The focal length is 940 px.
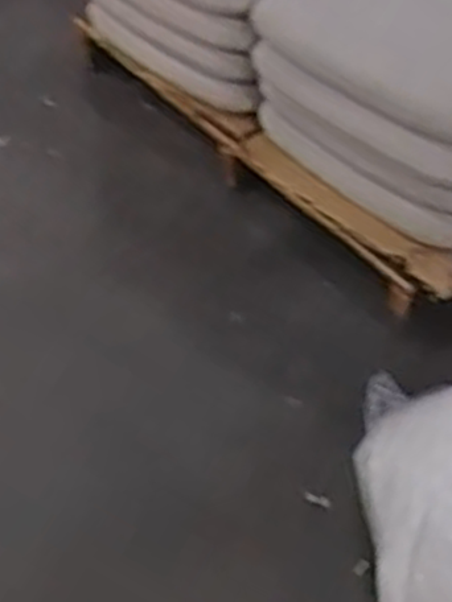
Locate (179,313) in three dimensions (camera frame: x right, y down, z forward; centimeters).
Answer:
(-7.6, 2.1, 153.4)

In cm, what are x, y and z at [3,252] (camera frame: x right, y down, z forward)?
(-39.1, -8.5, 168.3)

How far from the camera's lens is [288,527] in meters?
1.264

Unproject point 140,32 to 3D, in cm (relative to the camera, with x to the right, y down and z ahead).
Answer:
(-14.8, -47.0, 165.5)

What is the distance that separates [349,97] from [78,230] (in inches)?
23.24

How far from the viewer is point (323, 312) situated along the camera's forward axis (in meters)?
1.544

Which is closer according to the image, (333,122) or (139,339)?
(333,122)

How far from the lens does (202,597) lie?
1.234 m

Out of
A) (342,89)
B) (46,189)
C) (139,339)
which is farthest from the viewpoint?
(46,189)

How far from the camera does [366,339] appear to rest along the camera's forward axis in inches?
58.55

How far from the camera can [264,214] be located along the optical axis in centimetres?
162.7

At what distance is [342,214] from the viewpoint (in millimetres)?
1449

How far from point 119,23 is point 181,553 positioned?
940 mm

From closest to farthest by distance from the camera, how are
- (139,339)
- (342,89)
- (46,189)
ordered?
1. (342,89)
2. (139,339)
3. (46,189)

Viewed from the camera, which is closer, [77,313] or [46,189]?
[77,313]

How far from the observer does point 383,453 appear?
122.9 centimetres

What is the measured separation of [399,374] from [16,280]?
66.5 cm

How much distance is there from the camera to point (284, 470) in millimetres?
1320

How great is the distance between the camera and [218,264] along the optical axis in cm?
163.1

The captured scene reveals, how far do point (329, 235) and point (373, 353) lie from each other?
0.667 feet

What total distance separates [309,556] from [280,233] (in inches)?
23.22

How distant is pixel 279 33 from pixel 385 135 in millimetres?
231
